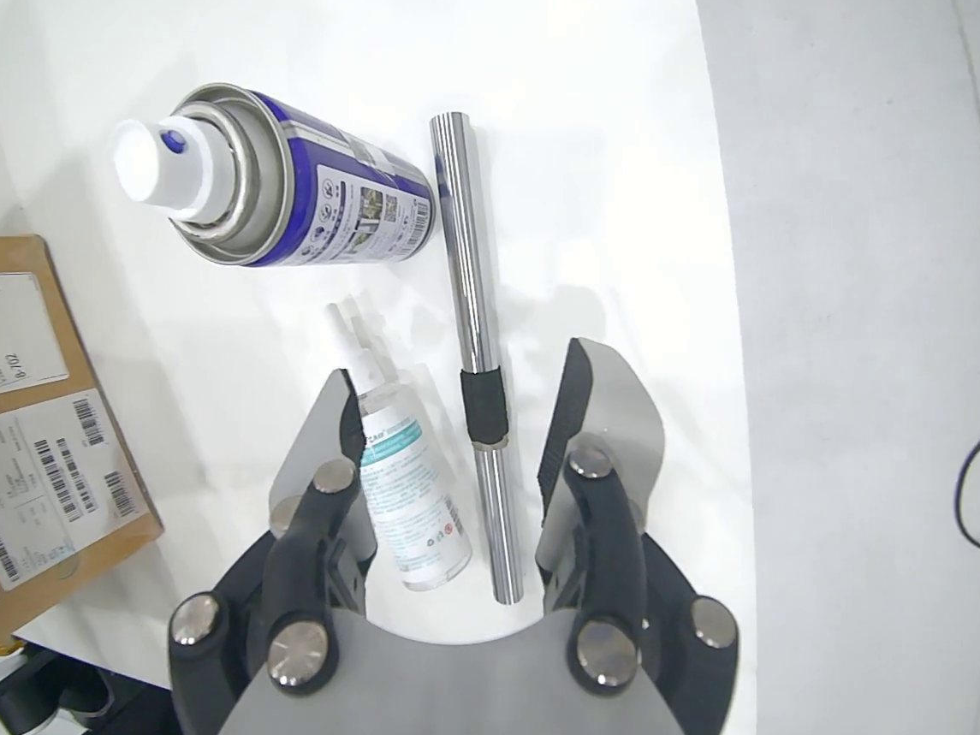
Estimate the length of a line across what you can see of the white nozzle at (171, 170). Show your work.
Actual size ≈ 2.4 cm
Endpoints: (115, 170), (234, 170)
Size in the image = 234 − 115 = 119 px
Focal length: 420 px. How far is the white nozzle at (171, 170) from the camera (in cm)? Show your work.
Depth = focal length × actual size / size in the image = 420 × 2.4 / 119 = 8.5 cm
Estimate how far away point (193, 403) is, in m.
0.27
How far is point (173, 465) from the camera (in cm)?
29.0
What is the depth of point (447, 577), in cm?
19.3
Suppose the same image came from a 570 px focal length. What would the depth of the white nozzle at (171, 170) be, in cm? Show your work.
Depth = focal length × actual size / size in the image = 570 × 2.4 / 119 = 11.5 cm
